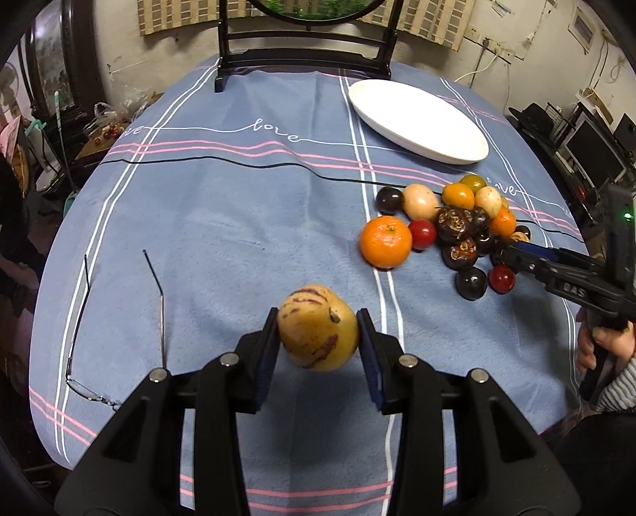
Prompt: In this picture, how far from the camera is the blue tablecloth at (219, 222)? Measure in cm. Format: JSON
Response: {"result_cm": 21.5}

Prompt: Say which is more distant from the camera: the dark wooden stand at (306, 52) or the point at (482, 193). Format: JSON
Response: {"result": "dark wooden stand at (306, 52)"}

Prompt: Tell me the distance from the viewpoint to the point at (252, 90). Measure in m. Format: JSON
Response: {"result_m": 0.358}

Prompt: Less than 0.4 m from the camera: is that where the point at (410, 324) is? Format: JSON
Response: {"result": true}

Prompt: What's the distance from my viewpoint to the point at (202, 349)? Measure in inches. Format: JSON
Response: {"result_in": 6.3}

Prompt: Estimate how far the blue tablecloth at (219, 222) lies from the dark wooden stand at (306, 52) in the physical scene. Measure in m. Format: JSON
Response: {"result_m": 0.431}

